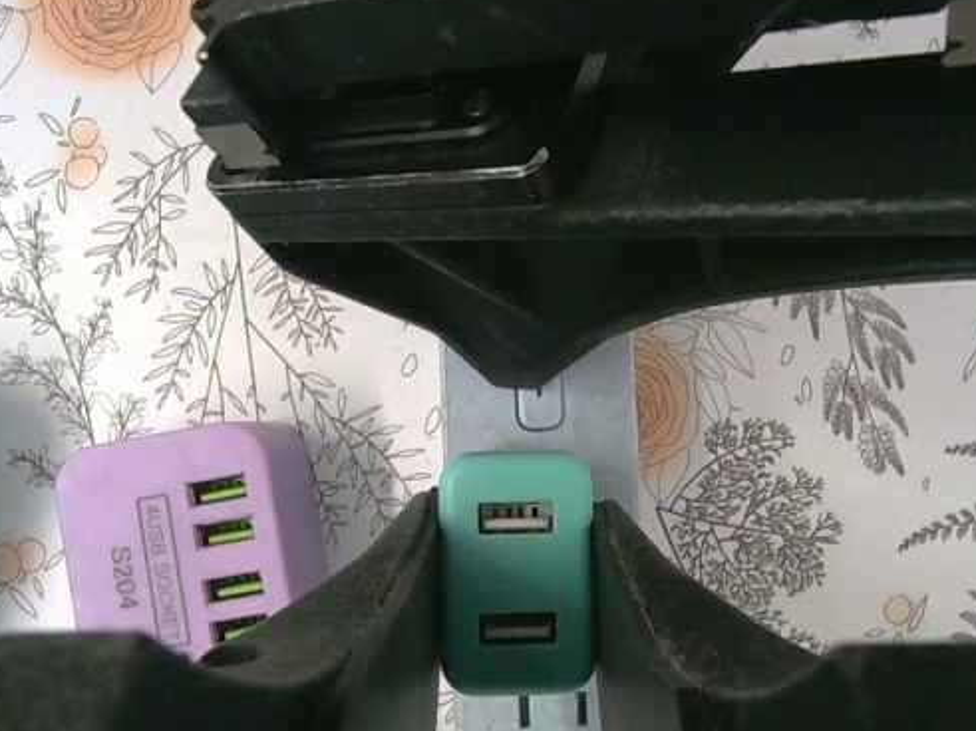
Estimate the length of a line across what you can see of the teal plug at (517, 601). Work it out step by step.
True size ≈ 3.9 cm
Endpoints: (515, 451), (519, 693)
Size in pixels = √((519 - 515)² + (693 - 451)²) = 242 px
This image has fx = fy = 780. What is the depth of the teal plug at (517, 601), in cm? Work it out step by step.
Depth = focal length × true size / size in pixels = 780 × 3.9 / 242 = 12.6 cm
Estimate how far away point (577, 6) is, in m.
0.070
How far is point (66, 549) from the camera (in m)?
0.173
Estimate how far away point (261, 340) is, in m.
0.205
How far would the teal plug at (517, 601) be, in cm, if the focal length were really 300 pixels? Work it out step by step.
Depth = focal length × true size / size in pixels = 300 × 3.9 / 242 = 4.8 cm
